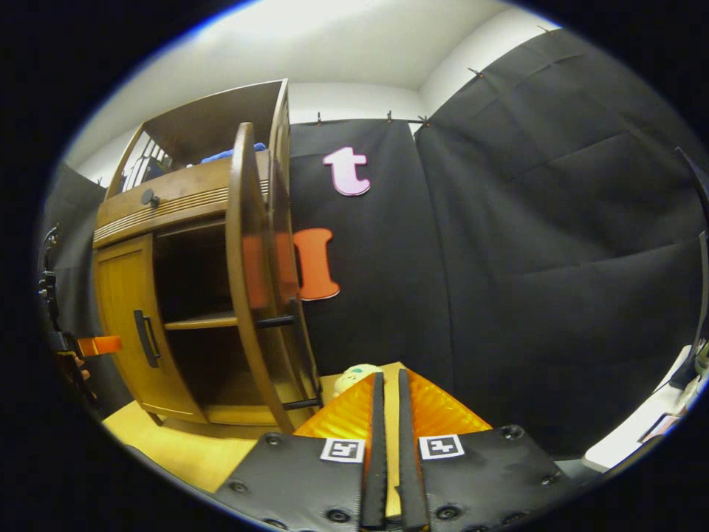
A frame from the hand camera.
point (379, 336) depth value (metres)	1.042
point (357, 374) behind the black cloth wall at (538, 259) (depth) (metres)	0.209
